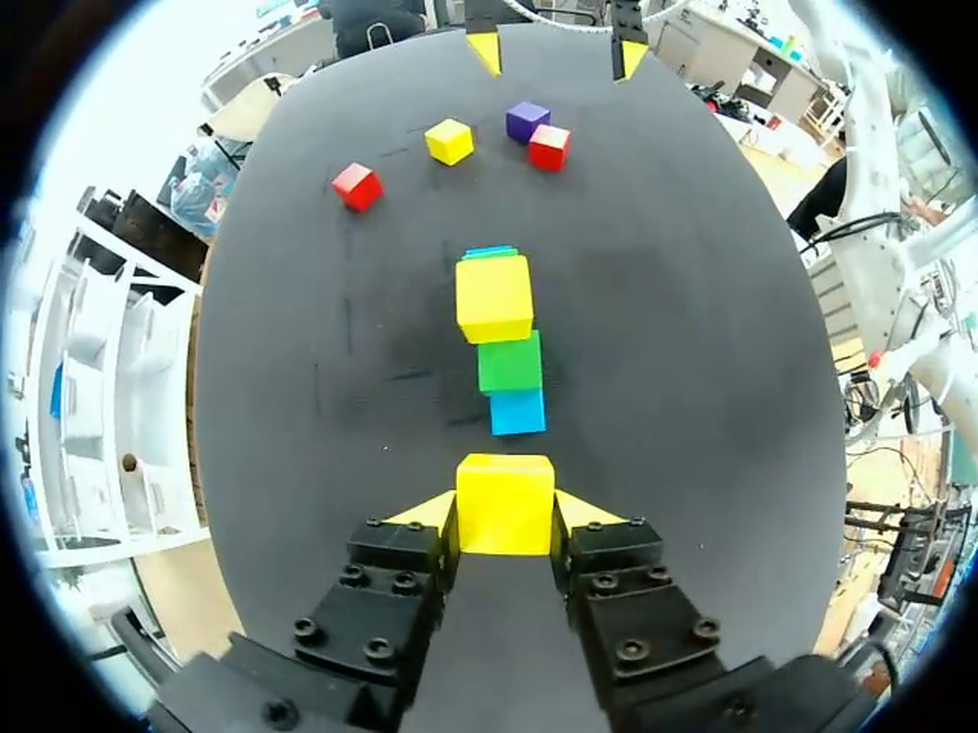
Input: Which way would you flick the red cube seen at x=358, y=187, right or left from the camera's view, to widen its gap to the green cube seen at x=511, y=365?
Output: Left
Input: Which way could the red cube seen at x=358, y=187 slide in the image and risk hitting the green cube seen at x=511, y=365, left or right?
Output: Right
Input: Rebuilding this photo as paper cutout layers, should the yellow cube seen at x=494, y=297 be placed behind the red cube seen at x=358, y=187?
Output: No
